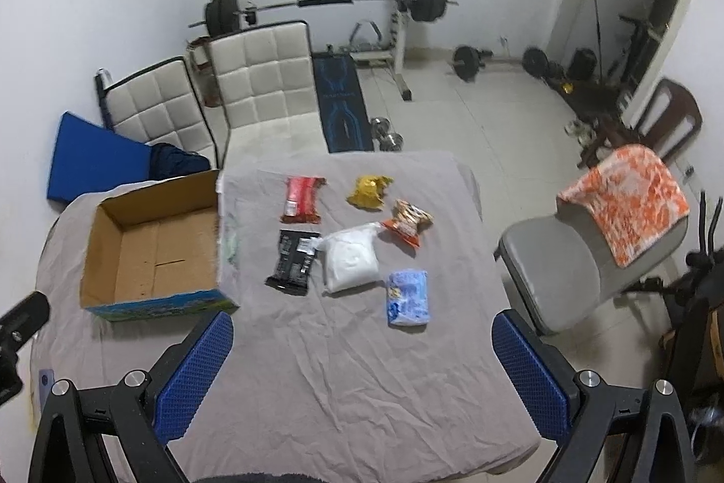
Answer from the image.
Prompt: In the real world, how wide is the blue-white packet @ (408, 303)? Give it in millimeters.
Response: Approximately 71 mm.

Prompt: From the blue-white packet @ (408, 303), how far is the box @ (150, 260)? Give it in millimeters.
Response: Roughly 533 mm.

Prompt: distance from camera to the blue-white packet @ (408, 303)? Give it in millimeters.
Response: Somewhere near 498 mm.

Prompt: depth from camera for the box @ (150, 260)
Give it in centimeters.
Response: About 54.9 cm.

